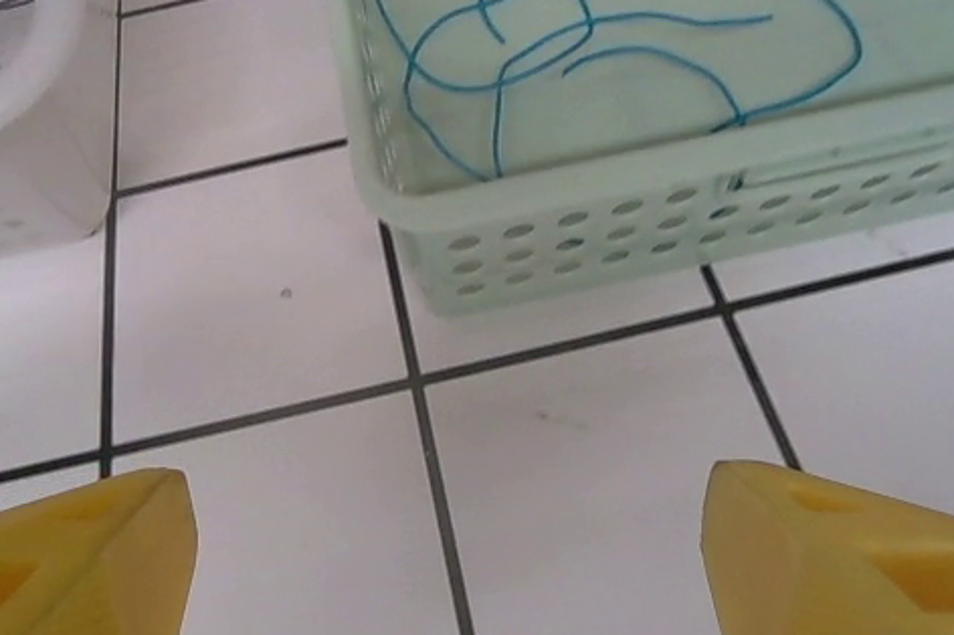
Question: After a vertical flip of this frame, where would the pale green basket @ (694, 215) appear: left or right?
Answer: right

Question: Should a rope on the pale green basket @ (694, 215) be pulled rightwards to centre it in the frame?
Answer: no

